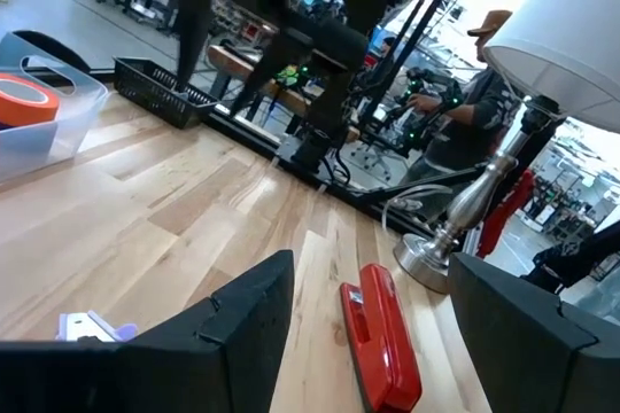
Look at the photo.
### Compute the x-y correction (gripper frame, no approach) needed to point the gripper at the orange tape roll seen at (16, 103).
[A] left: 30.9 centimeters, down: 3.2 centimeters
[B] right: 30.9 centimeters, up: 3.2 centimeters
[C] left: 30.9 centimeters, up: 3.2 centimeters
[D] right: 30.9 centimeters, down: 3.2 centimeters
[C]

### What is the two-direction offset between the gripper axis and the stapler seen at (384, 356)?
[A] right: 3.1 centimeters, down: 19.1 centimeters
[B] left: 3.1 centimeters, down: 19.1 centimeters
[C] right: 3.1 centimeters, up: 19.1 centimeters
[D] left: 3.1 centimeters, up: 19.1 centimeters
[A]

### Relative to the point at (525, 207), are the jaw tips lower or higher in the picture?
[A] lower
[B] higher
[A]

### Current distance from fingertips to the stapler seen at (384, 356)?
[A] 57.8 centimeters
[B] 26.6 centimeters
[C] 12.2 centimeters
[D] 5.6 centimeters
[B]

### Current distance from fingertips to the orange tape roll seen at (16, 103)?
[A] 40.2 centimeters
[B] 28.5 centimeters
[A]

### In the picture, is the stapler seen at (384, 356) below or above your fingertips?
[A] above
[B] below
[B]

